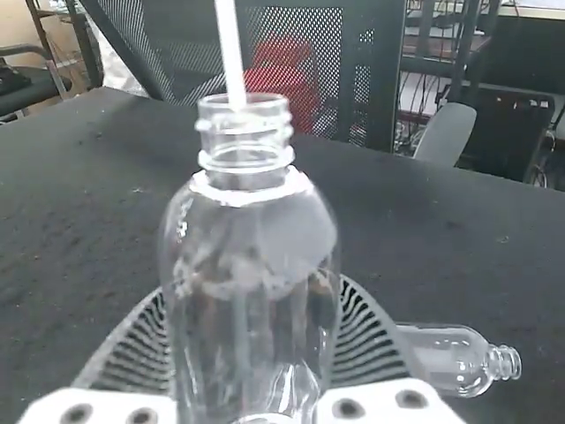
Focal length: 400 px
Prompt: For point x=478, y=387 and point x=484, y=184, whose distance to the camera is larger?
Response: Point x=484, y=184, I'd say.

Prompt: What distance separates point x=302, y=123 from point x=478, y=387? Use centimeters.
Response: Estimated: 52.0 cm.

Prompt: Looking at this photo, is point x=34, y=173 farther from the camera than point x=506, y=257?
Response: yes

Prompt: distance from point x=134, y=177 to point x=506, y=257? Use centimeters.
Response: Looks like 42.2 cm.

Prompt: How far away does point x=265, y=15 sit from the point where this was shot? Use centimeters.
Response: Looks like 58.9 cm.

Prompt: What depth would a depth sensor at the camera report for point x=302, y=123? Use centimeters.
Response: Roughly 68.2 cm from the viewpoint.

